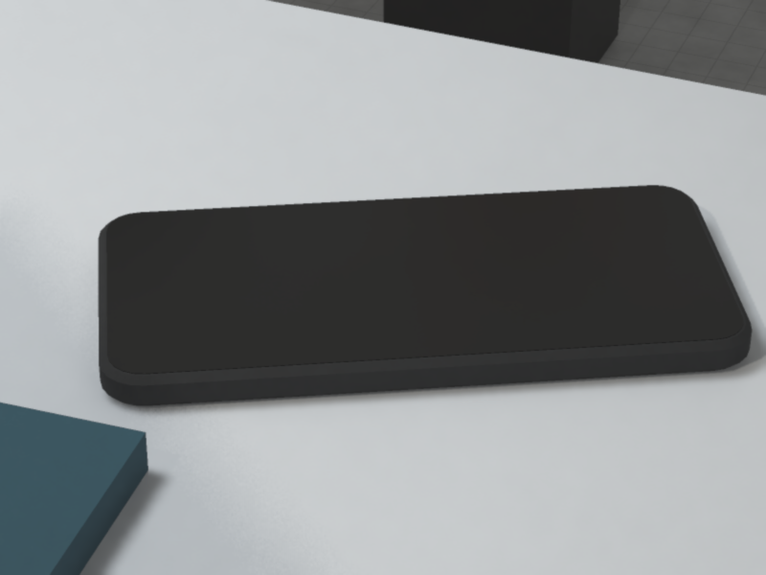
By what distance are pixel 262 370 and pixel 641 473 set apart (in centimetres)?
8.3

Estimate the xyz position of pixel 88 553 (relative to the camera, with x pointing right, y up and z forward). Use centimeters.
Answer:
(-5.7, -5.2, 41.0)

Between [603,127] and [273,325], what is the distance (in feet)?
0.435

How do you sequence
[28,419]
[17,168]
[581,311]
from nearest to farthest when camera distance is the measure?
[28,419], [581,311], [17,168]

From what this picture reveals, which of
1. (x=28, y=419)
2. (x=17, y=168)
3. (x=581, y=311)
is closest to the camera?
(x=28, y=419)

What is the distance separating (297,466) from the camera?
17.18 inches

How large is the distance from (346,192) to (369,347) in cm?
7.9

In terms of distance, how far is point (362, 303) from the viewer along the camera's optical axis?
472mm

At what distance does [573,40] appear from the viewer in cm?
210.0

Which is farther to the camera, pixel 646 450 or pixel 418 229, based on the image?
pixel 418 229

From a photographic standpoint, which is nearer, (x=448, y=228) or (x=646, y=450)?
(x=646, y=450)

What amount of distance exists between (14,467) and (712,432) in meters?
0.145

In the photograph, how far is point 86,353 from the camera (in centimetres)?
46.9

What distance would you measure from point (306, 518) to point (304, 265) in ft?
0.263

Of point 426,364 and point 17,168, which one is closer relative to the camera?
point 426,364

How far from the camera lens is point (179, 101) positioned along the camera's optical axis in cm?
56.6

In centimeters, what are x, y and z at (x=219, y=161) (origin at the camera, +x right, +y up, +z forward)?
(-4.2, 3.2, 54.0)

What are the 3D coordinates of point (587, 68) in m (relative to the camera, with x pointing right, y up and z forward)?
(0.056, 0.060, 0.583)

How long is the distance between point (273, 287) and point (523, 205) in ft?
0.225

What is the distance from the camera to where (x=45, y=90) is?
570 millimetres

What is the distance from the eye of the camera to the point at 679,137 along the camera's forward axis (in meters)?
0.551

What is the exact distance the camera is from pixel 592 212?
0.504 meters

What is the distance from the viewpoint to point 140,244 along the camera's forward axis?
0.491 meters
